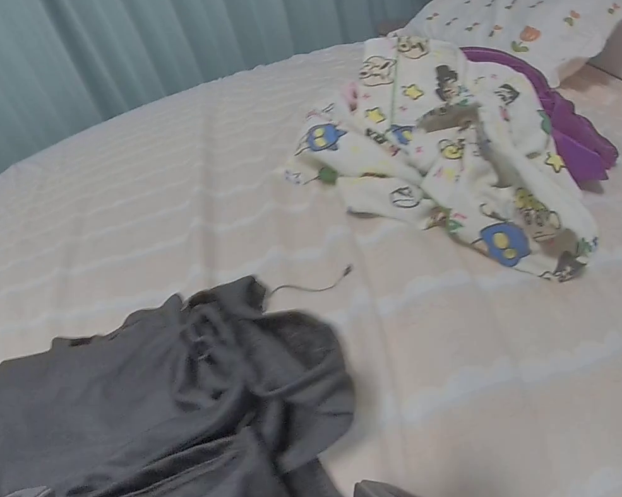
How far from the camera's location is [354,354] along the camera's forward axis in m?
0.209

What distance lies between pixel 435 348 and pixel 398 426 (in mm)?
56

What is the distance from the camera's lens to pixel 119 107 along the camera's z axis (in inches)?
52.35

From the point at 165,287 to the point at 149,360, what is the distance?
10.1 centimetres

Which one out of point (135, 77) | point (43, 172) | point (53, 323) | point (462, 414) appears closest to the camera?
point (462, 414)

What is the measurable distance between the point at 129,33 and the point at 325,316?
153.1 centimetres

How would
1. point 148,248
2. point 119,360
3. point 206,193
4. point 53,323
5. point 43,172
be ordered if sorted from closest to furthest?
point 119,360 → point 53,323 → point 148,248 → point 206,193 → point 43,172

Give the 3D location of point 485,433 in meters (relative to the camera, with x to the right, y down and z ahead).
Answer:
(0.101, 0.091, 0.159)

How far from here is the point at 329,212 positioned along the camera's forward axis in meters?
0.329

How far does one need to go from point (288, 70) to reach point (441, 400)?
0.946m

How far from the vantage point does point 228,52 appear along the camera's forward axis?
4.350ft

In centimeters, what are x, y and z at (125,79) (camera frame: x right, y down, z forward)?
(-75.0, -80.3, 126.8)

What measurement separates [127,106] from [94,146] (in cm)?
70.6

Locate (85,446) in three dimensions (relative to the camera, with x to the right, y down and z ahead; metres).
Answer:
(-0.133, 0.119, 0.142)

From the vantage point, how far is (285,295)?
0.832 feet

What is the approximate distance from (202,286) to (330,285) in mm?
107

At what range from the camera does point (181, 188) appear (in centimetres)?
43.1

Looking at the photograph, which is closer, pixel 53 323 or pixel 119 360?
pixel 119 360

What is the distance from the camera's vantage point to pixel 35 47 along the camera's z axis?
3.451ft

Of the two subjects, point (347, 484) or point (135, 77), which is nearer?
point (347, 484)

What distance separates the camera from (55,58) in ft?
3.632

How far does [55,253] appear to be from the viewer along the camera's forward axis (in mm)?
366
